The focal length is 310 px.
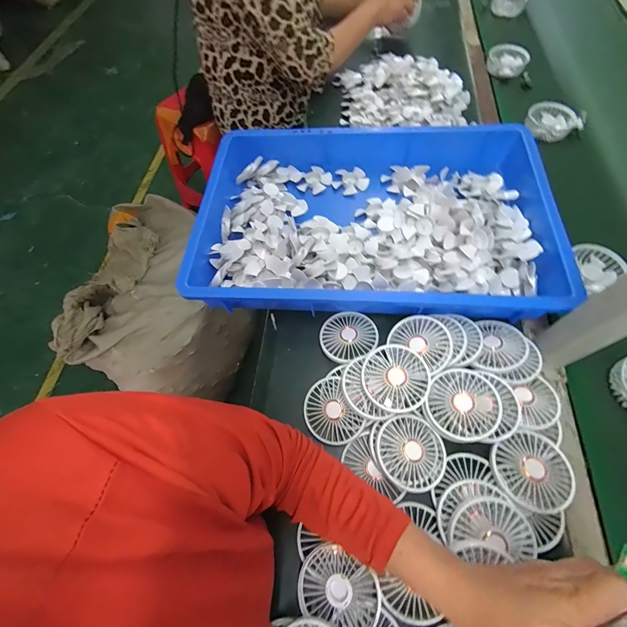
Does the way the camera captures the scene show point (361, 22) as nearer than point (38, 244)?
Yes

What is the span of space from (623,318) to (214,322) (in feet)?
3.050

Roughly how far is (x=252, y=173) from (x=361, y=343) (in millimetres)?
418

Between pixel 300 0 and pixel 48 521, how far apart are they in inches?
37.88

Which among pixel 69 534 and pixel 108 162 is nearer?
pixel 69 534

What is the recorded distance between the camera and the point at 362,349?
0.465 meters

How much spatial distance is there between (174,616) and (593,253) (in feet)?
2.266

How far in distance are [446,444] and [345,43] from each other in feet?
2.928

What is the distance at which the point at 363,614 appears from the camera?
33.9 cm

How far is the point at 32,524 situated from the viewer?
133mm

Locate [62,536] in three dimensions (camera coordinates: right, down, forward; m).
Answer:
(-0.109, 0.097, 0.136)

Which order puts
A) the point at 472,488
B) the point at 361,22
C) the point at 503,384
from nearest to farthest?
the point at 472,488 → the point at 503,384 → the point at 361,22

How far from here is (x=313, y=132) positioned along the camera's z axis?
60.9 cm

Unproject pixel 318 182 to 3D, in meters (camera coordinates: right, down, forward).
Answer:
(0.010, -0.267, 0.636)

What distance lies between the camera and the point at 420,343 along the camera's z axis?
17.15 inches

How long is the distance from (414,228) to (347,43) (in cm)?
56.8

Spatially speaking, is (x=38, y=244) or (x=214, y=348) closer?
(x=214, y=348)

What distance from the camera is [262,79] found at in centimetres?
81.3

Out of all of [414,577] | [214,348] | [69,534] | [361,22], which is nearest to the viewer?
[69,534]

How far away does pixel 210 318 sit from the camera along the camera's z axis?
3.244 feet

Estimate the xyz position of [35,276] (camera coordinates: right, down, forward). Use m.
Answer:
(-1.257, -0.169, 1.412)

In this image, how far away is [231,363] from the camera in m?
1.079

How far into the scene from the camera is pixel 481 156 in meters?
0.615
